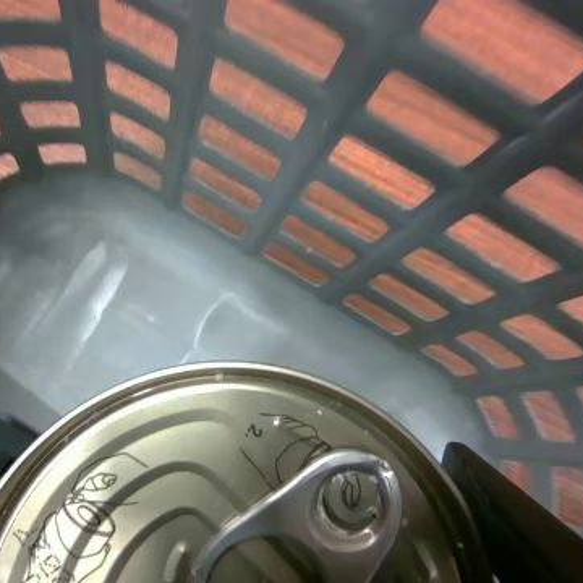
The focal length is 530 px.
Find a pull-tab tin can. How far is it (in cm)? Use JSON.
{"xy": [225, 475], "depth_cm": 7.7}
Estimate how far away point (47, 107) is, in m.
0.17
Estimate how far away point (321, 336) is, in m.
0.21
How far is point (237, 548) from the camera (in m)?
0.07
